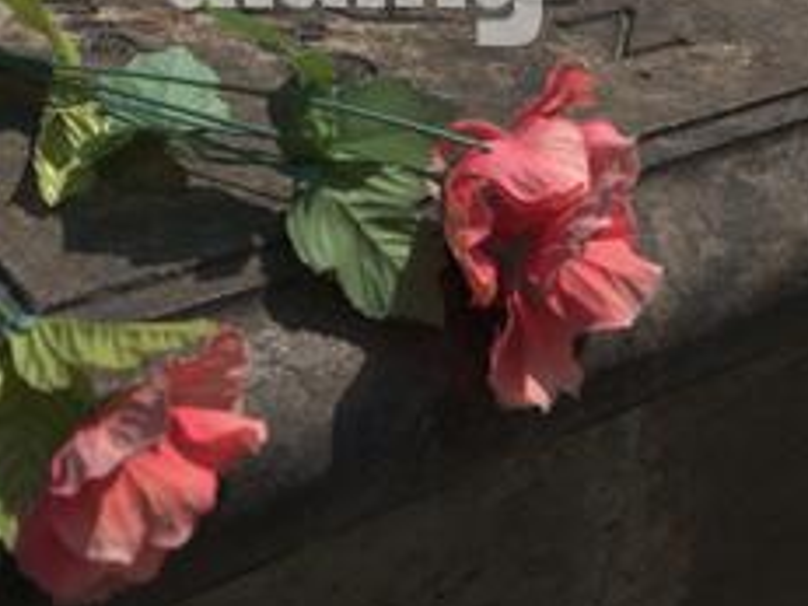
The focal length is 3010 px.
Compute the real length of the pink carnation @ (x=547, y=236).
Roughly 83 mm at its longest.
